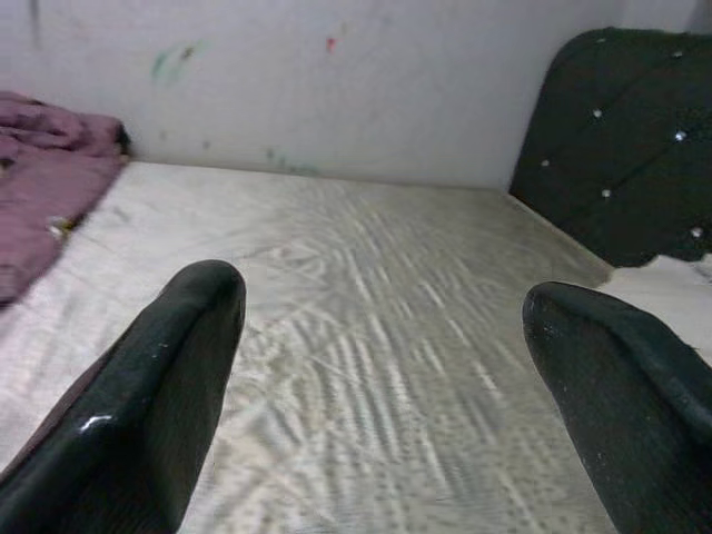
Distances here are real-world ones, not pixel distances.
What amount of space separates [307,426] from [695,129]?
1.05 meters

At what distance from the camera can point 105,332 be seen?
662mm

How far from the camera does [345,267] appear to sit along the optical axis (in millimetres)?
949

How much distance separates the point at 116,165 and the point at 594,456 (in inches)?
52.31

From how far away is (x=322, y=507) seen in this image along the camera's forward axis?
18.91 inches

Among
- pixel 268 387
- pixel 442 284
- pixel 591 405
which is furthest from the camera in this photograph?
pixel 442 284

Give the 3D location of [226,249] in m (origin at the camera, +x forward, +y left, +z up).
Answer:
(0.932, 0.273, 0.031)

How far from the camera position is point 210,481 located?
487 mm

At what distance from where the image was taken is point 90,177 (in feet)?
3.52

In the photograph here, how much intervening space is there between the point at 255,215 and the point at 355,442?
2.262ft

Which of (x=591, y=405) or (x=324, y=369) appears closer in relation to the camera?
(x=591, y=405)

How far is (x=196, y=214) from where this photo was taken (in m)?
1.06

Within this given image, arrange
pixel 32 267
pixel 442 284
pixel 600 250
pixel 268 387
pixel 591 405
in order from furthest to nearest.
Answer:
pixel 600 250, pixel 442 284, pixel 32 267, pixel 268 387, pixel 591 405

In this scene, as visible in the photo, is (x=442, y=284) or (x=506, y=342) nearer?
(x=506, y=342)

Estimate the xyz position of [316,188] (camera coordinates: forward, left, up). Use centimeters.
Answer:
(135.0, 12.6, 22.8)

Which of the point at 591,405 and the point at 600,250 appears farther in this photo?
the point at 600,250

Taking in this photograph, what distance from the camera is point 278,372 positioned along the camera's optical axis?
649 mm

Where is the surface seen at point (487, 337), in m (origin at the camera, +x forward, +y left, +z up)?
(0.816, -0.234, -0.132)

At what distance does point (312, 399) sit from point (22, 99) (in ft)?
3.76

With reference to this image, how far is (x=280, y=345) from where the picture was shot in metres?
0.70

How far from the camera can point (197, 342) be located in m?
0.07

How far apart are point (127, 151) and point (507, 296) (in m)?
1.10

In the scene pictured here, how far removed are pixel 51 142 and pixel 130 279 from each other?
62.5 centimetres
